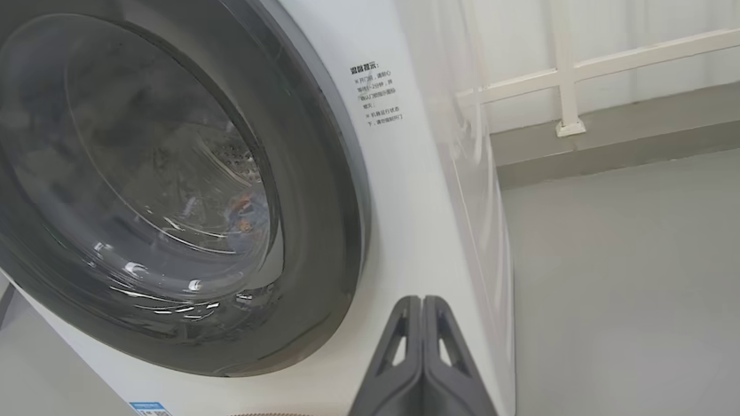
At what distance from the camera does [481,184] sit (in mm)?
529

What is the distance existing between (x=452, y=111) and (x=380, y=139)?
0.390 feet

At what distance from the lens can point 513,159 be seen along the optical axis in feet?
3.432

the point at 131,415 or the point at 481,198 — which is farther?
the point at 131,415

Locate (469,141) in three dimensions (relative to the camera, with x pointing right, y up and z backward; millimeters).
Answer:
(114, 76, -495)

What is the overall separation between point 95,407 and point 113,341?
1.766 feet

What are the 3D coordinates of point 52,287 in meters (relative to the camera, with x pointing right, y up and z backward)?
(-0.360, -0.091, -0.504)

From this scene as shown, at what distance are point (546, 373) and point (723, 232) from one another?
45.0cm

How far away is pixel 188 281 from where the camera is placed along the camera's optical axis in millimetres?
503

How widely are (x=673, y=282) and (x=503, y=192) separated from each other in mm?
469

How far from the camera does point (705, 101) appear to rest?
972mm

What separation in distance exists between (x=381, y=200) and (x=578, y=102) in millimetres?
934

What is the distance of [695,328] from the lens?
1.861ft

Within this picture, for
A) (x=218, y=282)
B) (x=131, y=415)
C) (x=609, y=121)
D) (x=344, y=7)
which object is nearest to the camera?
(x=344, y=7)

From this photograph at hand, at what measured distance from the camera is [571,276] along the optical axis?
2.462 ft

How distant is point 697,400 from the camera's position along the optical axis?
1.554 feet

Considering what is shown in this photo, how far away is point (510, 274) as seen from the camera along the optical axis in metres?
0.722

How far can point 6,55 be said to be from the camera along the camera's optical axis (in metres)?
0.405

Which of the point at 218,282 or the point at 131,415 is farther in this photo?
the point at 131,415

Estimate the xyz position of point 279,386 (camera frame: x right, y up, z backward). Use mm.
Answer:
(-116, -227, -544)

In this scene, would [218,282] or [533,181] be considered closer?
[218,282]

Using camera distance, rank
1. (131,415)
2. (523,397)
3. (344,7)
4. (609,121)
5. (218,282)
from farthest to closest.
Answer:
1. (609,121)
2. (131,415)
3. (523,397)
4. (218,282)
5. (344,7)

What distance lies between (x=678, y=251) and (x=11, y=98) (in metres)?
0.953
